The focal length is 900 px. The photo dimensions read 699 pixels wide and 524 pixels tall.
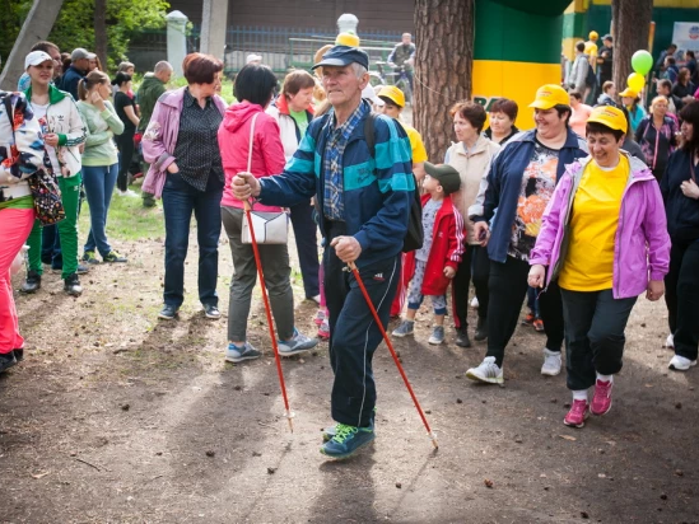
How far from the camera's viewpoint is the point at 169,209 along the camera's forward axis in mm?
7766

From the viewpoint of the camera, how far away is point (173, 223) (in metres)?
7.79

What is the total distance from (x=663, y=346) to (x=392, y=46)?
82.5 feet

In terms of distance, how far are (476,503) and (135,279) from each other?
18.3ft

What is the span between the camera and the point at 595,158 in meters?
5.71

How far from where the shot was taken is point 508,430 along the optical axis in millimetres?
5860

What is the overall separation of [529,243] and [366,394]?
1962 mm

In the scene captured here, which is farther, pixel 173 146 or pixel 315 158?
pixel 173 146

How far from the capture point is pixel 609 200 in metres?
5.62

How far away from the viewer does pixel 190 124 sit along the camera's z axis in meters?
7.52

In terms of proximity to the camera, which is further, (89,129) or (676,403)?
(89,129)

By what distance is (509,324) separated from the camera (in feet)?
21.9

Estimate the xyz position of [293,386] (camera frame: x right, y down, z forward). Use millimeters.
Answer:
(-409, 906, 6589)

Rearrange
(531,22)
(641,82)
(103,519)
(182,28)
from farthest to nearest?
(182,28), (641,82), (531,22), (103,519)

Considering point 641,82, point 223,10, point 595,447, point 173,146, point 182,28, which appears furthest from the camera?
point 182,28

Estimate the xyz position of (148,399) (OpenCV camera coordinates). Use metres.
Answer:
(-1.38, 0.95, 6.21)

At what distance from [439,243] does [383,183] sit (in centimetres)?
271

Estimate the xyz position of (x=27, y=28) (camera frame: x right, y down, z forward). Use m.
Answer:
(-6.61, -4.80, 18.62)

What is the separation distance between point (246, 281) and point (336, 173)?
220 centimetres

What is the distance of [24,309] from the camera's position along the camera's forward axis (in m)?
8.19

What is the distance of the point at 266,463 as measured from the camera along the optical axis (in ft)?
17.1

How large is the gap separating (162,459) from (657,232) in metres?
3.31

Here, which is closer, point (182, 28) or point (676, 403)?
point (676, 403)
